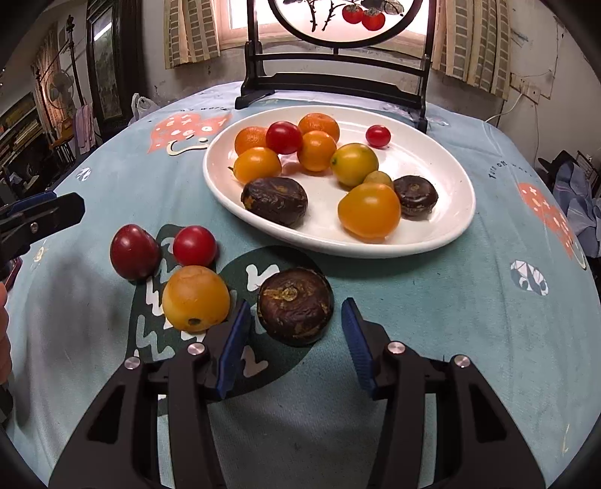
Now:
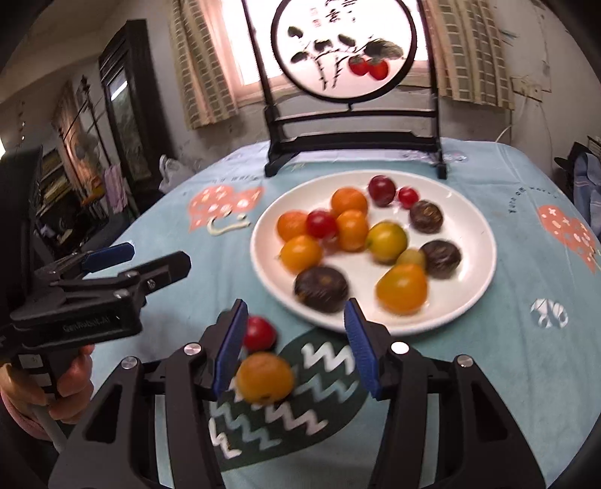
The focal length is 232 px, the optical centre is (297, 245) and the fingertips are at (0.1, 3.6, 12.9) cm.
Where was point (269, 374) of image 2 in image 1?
[200, 289]
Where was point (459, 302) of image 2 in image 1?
[432, 237]
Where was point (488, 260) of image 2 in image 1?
[466, 206]
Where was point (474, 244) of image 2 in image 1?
[451, 191]
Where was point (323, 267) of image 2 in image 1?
[280, 178]
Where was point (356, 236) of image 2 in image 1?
[321, 155]
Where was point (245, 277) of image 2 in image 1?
[195, 192]
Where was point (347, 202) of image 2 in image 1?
[316, 125]
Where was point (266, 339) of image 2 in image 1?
[205, 252]
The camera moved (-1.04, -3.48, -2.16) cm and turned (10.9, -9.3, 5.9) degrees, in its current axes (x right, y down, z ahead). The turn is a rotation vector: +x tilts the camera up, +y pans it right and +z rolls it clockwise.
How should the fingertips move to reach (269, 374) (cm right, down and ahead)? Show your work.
Same point in image 1: (200, 289)
Lens distortion: too large to triangulate
Depth by eye ≈ 12.9 cm
Right of the camera ≈ -1.8 cm
Down from the camera ≈ 8.1 cm
From the fingertips = (right, down, depth) − fingertips = (-1.8, 8.1, 12.9) − (0.1, 3.6, 12.9) = (-1.9, 4.5, 0.0) cm
Between the fingers? no
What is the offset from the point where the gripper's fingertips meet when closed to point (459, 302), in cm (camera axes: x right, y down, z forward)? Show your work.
Same point in image 1: (432, 237)
Lens distortion: too large to triangulate
Depth by eye ≈ 13.8 cm
Right of the camera ≈ 12.1 cm
Down from the camera ≈ 4.2 cm
From the fingertips = (right, down, depth) − fingertips = (12.1, 4.2, 13.8) − (0.1, 3.6, 12.9) = (12.0, 0.6, 0.9) cm
Between the fingers? no
